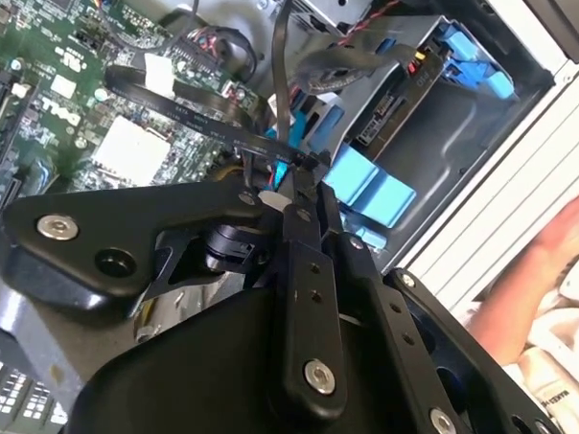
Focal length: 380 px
- What's the camera's distance to the surface at (x=330, y=401)? [mm]
- 61 millimetres
- How far does the motherboard at (x=83, y=88) lie from the point of view of this shot? [mm]
- 273 millimetres
- Identify whichever of the disk at (x=395, y=102) and the surface at (x=127, y=217) lies farther from the camera.
- the disk at (x=395, y=102)
- Now determine: the surface at (x=196, y=36) or the surface at (x=266, y=239), which is farther from the camera?
- the surface at (x=196, y=36)
